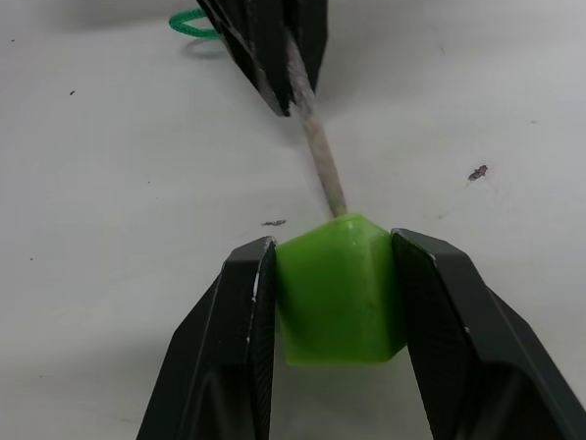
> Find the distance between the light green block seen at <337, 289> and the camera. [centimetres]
Roughly 8.2 centimetres from the viewpoint.
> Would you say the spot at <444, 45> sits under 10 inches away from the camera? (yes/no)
yes
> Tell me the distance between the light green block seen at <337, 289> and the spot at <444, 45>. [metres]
Roughly 0.099 metres.
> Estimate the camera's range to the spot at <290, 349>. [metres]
The spot at <290, 349> sits about 0.090 metres away.
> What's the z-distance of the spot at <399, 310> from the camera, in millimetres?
Maybe 84 millimetres.
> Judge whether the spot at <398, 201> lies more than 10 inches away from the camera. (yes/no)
no
